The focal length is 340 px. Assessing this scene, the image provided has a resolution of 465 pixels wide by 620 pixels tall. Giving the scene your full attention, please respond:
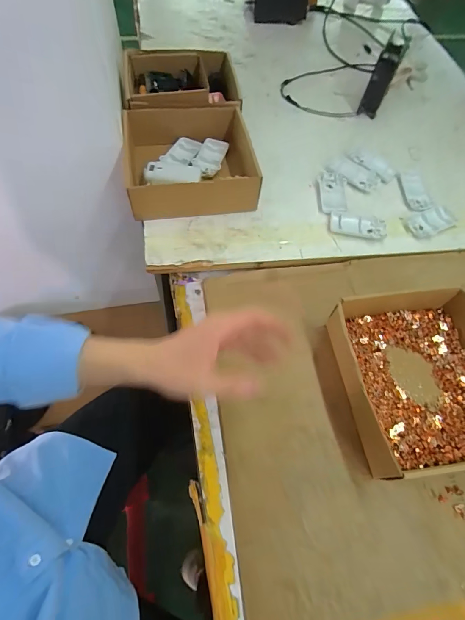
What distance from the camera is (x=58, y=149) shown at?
51.9cm

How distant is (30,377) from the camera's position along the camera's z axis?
34.8cm

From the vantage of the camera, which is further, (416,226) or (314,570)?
(416,226)

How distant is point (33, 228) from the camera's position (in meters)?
0.641

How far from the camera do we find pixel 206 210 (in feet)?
1.814

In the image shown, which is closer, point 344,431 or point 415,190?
point 344,431

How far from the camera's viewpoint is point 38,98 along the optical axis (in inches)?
16.95

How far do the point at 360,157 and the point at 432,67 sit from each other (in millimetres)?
440

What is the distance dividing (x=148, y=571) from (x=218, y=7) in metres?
1.507

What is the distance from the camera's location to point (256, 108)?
0.742 m

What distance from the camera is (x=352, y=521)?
367mm

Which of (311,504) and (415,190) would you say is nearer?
(311,504)

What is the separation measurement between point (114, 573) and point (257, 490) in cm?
25.7

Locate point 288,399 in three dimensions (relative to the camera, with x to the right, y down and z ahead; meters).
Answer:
(0.072, 0.115, 0.434)

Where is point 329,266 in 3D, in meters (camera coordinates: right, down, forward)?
(0.155, -0.070, 0.543)

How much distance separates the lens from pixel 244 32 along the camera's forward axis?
87.7 cm

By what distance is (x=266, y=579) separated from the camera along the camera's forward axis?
0.345 metres

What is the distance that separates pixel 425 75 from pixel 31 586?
1.183 meters

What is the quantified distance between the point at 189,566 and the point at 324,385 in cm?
71.8

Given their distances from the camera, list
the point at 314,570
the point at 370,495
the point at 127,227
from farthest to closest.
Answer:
1. the point at 127,227
2. the point at 370,495
3. the point at 314,570

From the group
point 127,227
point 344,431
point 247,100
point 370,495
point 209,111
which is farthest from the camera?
point 247,100

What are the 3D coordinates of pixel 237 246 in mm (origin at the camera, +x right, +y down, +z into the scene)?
(8, -102, 541)

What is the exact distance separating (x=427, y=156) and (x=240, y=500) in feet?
2.391
